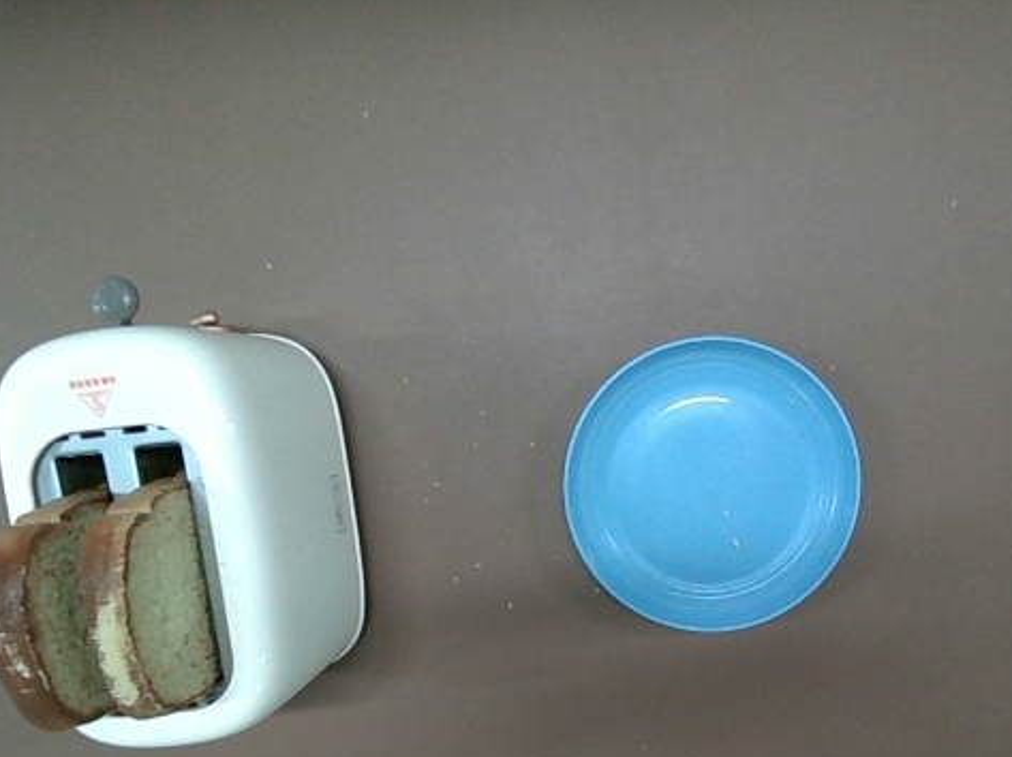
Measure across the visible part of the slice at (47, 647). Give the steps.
Physical size ≈ 10.5 cm
Opposite edges: (43, 505), (50, 729)
Apparent size = sqrt((50 - 43)^2 + (729 - 505)^2) = 224 px
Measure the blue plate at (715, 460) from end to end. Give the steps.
Physical size ≈ 19.9 cm
Opposite edges: (563, 484), (861, 484)
Apparent size = 861 - 563 = 298 px
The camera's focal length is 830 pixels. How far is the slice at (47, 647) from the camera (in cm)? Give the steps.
Distance from the camera = focal length * physical size / apparent size = 830 * 10.5 / 224 = 38.9 cm
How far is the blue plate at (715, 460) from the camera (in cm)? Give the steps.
Distance from the camera = focal length * physical size / apparent size = 830 * 19.9 / 298 = 55.4 cm
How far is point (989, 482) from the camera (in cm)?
57.6
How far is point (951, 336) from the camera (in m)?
0.563
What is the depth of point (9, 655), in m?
0.359
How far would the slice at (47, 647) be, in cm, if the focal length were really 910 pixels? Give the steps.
Distance from the camera = focal length * physical size / apparent size = 910 * 10.5 / 224 = 42.7 cm
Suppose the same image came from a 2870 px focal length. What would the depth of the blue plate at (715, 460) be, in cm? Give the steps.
Distance from the camera = focal length * physical size / apparent size = 2870 * 19.9 / 298 = 191.7 cm
